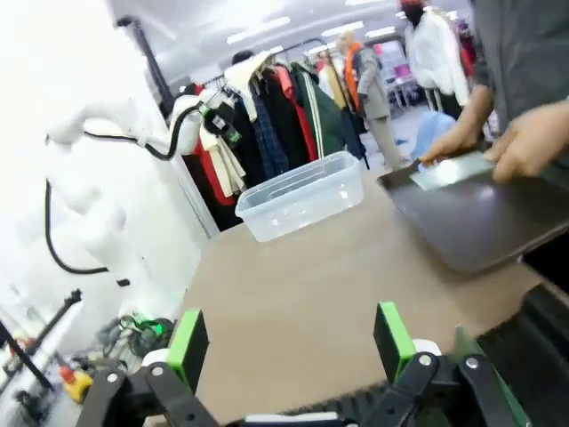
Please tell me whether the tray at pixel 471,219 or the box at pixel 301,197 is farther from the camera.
the box

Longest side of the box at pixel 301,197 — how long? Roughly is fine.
30 centimetres

